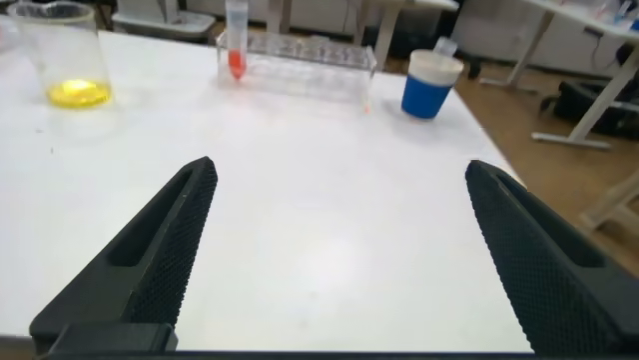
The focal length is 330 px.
How far apart are the spot at (59, 231) and the spot at (61, 49) in real space, point to point? (Unit: centimetres) Reply in plain English.
Just about 22.9 cm.

How far apart are the spot at (568, 193) and the spot at (482, 27) in real space, point to point? (Unit: centimetres) Reply in plain English.
Just about 223.8 cm.

How far apart are the spot at (298, 211) and the spot at (294, 19) in real space, point to point? (Unit: centimetres) Reply in plain English.
Just about 340.0 cm.

From where the camera is, is the spot at (482, 27) the more distant one compared to the spot at (61, 49)? (yes/no)
yes

